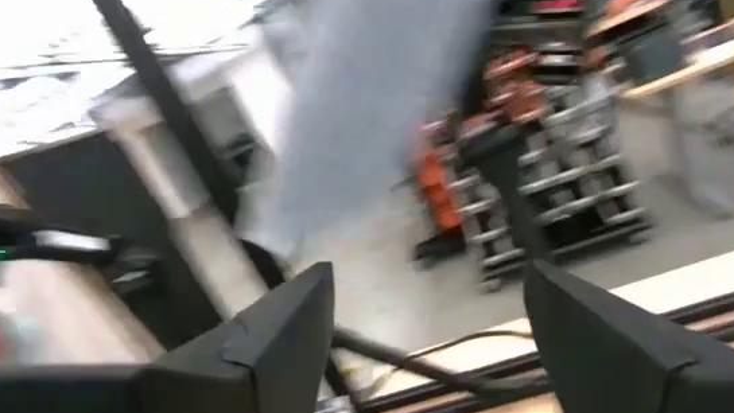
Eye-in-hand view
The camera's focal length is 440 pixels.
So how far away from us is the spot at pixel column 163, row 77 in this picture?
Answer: About 22 inches.
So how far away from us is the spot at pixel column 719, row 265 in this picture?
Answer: About 28 inches.
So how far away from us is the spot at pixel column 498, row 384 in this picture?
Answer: About 27 inches.
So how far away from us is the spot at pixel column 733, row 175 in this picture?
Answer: About 94 inches.
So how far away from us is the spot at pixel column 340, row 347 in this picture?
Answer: About 27 inches.
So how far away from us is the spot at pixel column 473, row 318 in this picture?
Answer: About 88 inches.
